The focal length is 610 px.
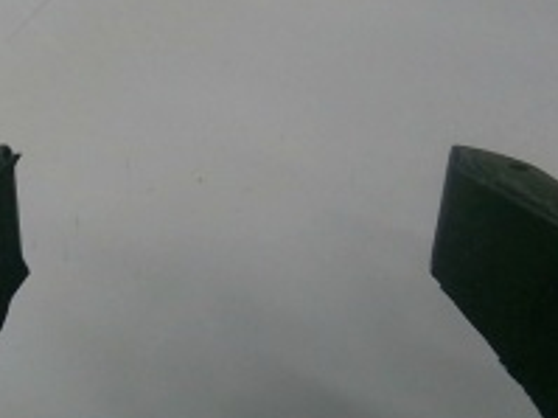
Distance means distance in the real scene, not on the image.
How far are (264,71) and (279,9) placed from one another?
0.033 m

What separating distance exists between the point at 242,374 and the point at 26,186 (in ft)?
0.273

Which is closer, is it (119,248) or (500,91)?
(119,248)

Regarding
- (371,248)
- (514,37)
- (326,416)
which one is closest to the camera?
(326,416)

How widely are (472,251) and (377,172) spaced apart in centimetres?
7.3

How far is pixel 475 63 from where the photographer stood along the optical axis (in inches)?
7.48

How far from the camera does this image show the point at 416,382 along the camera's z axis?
0.429 feet

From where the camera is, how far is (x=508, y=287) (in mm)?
87

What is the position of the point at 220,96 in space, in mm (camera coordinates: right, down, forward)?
(-18, -34, 185)

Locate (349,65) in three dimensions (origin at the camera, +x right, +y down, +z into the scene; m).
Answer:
(0.021, -0.044, 0.191)

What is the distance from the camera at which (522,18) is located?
0.662 ft

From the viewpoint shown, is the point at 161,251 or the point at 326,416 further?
the point at 161,251

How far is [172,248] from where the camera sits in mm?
152

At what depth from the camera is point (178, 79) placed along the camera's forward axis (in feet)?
0.628

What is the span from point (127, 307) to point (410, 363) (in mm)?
63

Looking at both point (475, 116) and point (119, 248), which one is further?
point (475, 116)

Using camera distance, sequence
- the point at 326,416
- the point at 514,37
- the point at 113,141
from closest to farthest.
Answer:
the point at 326,416 < the point at 113,141 < the point at 514,37

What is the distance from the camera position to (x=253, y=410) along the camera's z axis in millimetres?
127

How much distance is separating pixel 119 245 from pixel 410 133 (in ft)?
0.277

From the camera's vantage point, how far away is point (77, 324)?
139 millimetres

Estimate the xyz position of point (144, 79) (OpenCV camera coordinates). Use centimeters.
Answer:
(-4.4, -4.2, 19.2)

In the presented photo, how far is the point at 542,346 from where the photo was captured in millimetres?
82

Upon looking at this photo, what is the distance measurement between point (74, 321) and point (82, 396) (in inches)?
0.74
